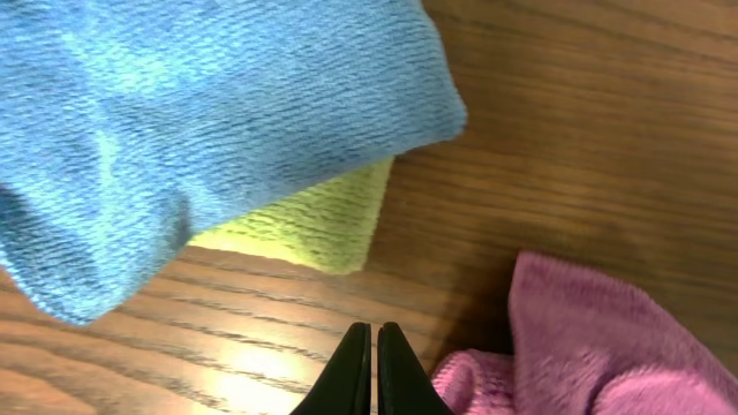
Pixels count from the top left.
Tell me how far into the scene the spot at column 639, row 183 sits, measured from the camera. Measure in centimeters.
16.8cm
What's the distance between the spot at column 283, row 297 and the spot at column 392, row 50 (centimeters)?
11.5cm
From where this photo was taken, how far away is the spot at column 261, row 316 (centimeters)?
16.6cm
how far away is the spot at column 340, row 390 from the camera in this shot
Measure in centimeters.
6.1cm
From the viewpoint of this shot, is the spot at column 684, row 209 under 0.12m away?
no
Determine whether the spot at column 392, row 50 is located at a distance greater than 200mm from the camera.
no
